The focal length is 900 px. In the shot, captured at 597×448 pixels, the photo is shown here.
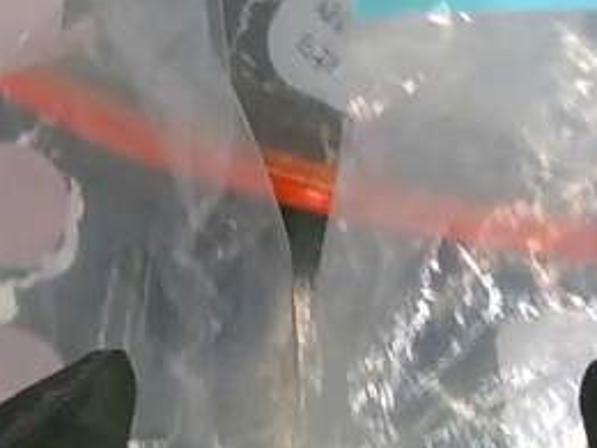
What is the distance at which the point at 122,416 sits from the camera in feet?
0.47

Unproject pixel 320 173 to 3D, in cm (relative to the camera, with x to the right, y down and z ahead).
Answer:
(0.6, -1.4, 24.7)

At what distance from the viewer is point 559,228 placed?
0.26m

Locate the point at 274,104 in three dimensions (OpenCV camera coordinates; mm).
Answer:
(-6, -30, 232)

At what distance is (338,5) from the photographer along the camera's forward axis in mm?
218

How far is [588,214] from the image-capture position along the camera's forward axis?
0.26 m

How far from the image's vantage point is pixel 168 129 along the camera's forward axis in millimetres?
201

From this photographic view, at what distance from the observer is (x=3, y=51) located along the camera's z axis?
0.621ft

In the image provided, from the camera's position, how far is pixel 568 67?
24.9 centimetres

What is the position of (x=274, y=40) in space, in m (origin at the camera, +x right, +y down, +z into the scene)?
(-0.005, -0.044, 0.221)

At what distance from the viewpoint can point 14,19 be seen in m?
0.19

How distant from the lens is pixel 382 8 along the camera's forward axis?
15.8cm
